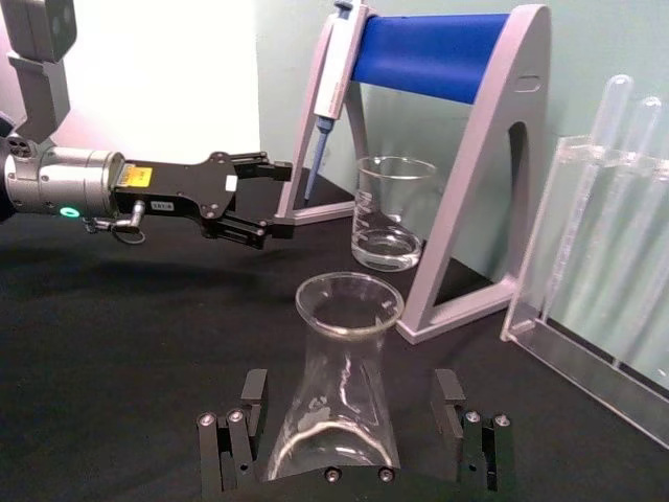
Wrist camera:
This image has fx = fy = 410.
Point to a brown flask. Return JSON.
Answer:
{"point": null}
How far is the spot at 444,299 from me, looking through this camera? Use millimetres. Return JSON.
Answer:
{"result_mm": 443}
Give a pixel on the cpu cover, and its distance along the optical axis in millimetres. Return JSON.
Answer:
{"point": null, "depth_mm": null}
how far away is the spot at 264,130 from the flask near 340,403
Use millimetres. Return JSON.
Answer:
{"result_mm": 968}
